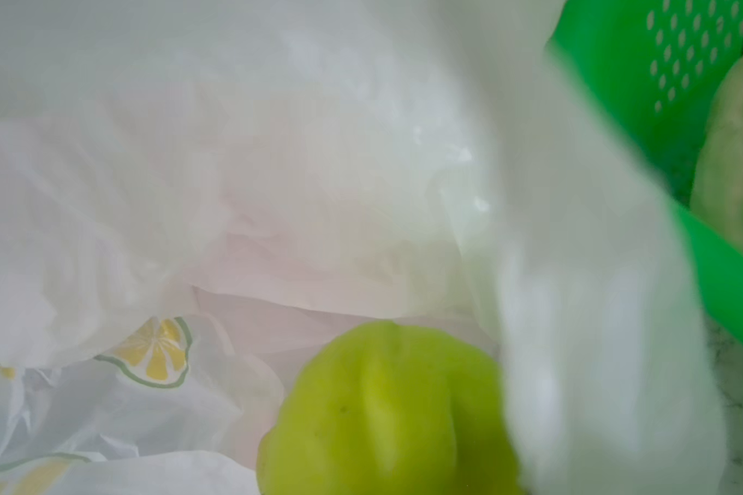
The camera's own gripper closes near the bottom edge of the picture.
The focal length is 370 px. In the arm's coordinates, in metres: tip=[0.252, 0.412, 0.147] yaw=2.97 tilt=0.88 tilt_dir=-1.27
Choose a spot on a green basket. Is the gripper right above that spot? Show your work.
Green basket: at (649, 31)
Spot straight below the gripper: (389, 489)
Error right in the picture ≈ 0.086 m
Error up in the picture ≈ 0.151 m
Picture right, in the arm's axes = (cos(yaw), sin(yaw)) = (cos(2.97), sin(2.97)) = (-0.985, 0.171)
Picture up, in the arm's axes = (-sin(yaw), cos(yaw)) = (-0.171, -0.985)
Move = error right · picture right + error up · picture up = 0.086 · (-0.985, 0.171) + 0.151 · (-0.171, -0.985) = (-0.111, -0.134) m
New position = tip + move = (0.252, 0.412) + (-0.111, -0.134) = (0.141, 0.278) m
Length of the move = √((-0.111)² + (-0.134)²) = 0.174 m
Lined up (within 0.02 m)? 0.174 ≥ 0.02, so no
